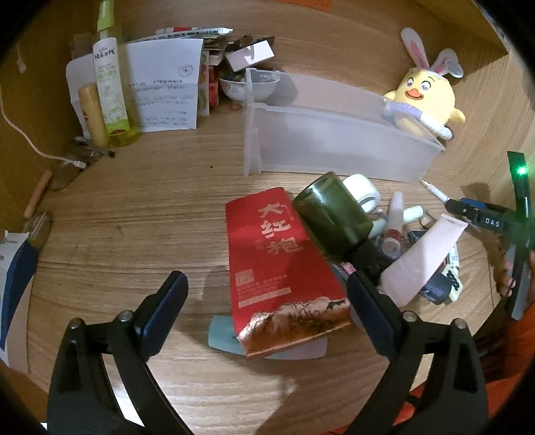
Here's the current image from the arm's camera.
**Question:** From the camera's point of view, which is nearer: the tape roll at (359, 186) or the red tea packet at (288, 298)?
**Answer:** The nearer one is the red tea packet.

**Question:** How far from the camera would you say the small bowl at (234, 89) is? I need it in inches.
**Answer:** Estimated at 11.0 in.

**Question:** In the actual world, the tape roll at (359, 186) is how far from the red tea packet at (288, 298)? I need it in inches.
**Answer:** Just about 4.7 in.

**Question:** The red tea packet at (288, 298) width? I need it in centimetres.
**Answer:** Something like 5.3 cm.

